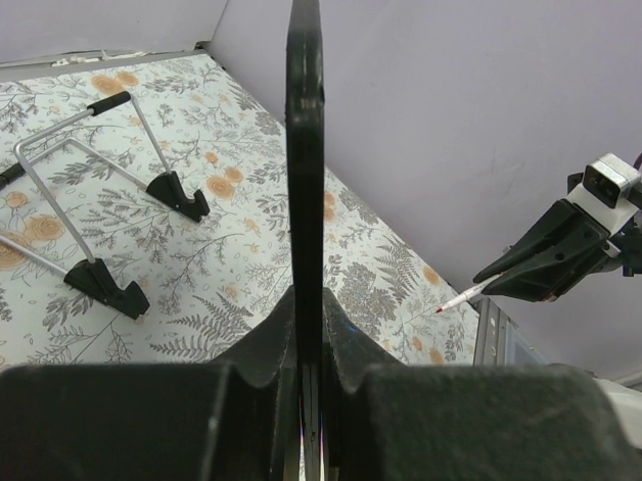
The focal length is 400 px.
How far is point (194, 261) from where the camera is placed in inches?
17.61

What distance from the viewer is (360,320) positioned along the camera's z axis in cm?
55.3

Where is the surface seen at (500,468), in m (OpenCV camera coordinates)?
(0.013, 0.017, 0.029)

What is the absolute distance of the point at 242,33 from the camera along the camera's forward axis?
746 millimetres

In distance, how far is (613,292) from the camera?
71.4cm

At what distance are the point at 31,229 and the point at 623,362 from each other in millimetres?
972

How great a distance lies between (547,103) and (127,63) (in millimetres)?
630

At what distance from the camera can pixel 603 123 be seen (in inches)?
23.17

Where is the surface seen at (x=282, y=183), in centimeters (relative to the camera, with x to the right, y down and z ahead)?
(-6.1, -9.0, 63.5)

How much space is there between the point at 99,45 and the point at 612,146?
2.539 feet

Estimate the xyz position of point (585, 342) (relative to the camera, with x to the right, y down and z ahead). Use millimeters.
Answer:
(516, 199, 779)

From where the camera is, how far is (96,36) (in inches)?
22.24

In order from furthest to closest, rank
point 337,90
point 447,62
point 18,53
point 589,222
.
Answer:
point 337,90 > point 447,62 > point 18,53 > point 589,222

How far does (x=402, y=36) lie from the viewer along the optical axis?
2.102ft

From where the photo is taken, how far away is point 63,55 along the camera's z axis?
0.540 meters

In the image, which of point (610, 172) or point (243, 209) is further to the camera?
point (243, 209)

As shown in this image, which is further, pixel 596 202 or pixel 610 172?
pixel 596 202

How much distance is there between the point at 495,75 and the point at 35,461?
705 mm

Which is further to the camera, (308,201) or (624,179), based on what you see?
(624,179)

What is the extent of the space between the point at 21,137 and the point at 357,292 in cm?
44.4

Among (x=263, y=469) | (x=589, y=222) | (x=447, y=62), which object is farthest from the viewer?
(x=447, y=62)

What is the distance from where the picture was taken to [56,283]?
34.7 cm

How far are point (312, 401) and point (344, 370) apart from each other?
27 mm
